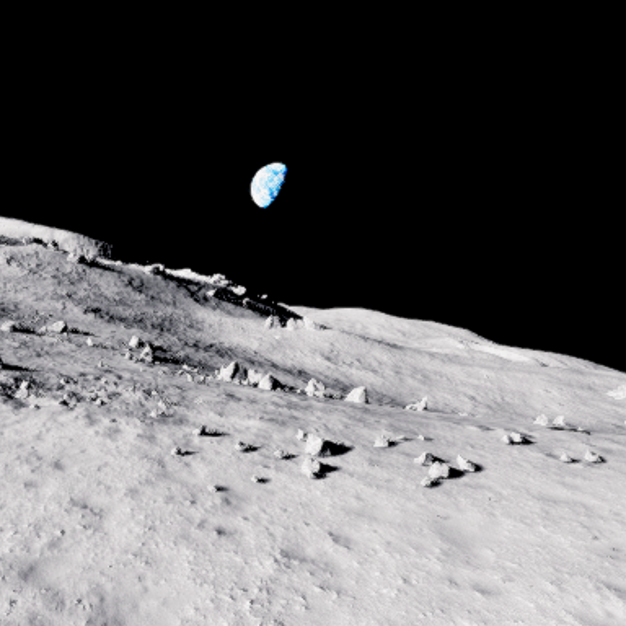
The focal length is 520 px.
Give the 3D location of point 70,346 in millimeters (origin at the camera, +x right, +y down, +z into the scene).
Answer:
(-19151, 2739, 39069)

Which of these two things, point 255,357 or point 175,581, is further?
point 255,357

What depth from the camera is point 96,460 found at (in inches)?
440

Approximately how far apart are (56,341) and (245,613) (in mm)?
39240

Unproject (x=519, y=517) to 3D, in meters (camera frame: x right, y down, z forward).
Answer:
(3.92, 4.01, 10.20)

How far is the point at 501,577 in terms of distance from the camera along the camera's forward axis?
311 inches

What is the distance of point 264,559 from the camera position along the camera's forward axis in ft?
25.5

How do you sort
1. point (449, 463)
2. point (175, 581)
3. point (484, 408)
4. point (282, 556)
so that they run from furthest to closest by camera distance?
point (484, 408) → point (449, 463) → point (282, 556) → point (175, 581)

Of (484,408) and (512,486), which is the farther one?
(484,408)

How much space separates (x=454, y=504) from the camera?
1058 centimetres

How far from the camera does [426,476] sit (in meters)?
11.5

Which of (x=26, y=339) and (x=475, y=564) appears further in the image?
(x=26, y=339)

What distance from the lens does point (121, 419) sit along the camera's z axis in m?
14.8

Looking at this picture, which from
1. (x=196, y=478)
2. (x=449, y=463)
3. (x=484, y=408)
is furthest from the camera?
(x=484, y=408)

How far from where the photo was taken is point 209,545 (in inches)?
315

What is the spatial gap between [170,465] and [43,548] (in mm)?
4175

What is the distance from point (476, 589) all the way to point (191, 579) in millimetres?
4212

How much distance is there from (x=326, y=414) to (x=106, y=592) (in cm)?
1185

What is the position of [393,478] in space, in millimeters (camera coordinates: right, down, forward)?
(1790, 3821, 11774)

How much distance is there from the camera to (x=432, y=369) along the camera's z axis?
82.1 metres

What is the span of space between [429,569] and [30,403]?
1319 centimetres

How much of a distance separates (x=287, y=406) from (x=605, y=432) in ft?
36.1

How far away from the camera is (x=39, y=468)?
10257 millimetres
